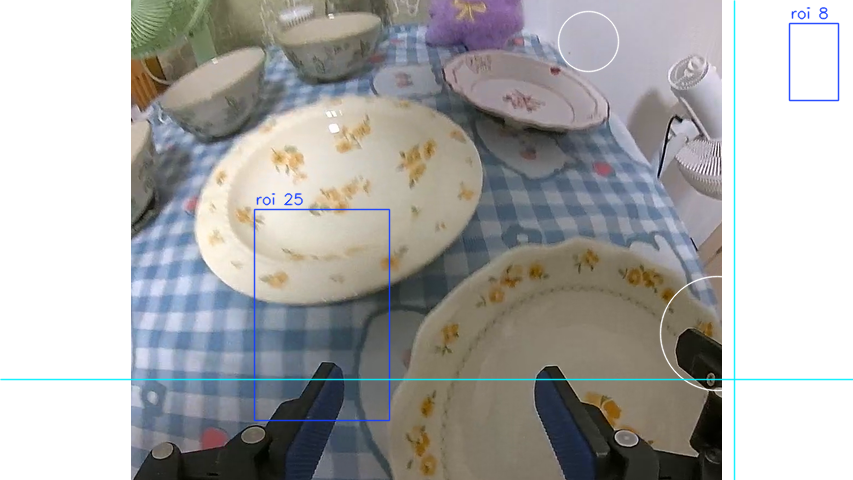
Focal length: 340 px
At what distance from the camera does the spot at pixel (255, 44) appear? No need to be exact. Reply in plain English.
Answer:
The distance between the lens and the spot at pixel (255, 44) is 19 in.
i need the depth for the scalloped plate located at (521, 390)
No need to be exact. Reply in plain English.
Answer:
The photo places the scalloped plate located at (521, 390) at a depth of 6 in.
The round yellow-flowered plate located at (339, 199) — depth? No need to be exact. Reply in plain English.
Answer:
The scene depth at the round yellow-flowered plate located at (339, 199) is 9 in.
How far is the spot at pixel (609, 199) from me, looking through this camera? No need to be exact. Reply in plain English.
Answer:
In this image, the depth of the spot at pixel (609, 199) is roughly 10 in.
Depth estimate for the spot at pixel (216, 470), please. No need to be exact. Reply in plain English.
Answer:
The scene depth at the spot at pixel (216, 470) is 2 in.
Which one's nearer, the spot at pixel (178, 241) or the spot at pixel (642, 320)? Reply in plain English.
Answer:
Of the spot at pixel (178, 241) and the spot at pixel (642, 320), the shallower in depth is the spot at pixel (642, 320).
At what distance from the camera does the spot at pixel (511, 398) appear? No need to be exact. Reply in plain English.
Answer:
Looking through the camera, the spot at pixel (511, 398) is about 6 in away.
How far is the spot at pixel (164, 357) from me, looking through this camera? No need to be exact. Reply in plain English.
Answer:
The spot at pixel (164, 357) appears at a camera distance of 7 in.
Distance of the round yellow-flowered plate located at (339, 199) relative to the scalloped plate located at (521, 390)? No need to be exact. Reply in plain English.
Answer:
The vector from the scalloped plate located at (521, 390) to the round yellow-flowered plate located at (339, 199) has a length of 7 in.
